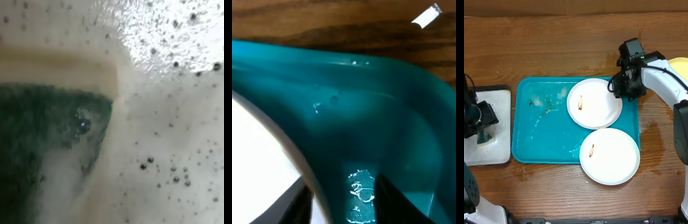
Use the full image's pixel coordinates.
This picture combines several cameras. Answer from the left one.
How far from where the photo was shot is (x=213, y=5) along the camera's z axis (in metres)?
0.11

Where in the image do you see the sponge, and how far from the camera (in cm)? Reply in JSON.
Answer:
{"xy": [5, 165], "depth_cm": 9.7}

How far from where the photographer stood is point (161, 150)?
0.12 m

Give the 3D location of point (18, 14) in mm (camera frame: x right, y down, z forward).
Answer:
(-26, -27, 102)

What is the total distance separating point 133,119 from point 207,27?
33 millimetres

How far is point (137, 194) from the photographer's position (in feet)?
0.40

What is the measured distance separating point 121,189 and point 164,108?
0.03 meters

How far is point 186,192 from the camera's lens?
0.406ft

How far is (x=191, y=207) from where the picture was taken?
126 millimetres

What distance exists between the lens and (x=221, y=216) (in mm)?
128

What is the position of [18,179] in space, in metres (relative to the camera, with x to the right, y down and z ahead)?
(-0.026, 0.019, 0.099)

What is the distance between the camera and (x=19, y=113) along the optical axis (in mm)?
94

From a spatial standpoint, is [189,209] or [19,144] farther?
[189,209]

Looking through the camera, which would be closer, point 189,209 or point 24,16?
point 24,16

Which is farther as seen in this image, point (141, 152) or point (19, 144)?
point (141, 152)

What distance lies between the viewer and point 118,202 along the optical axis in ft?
0.40
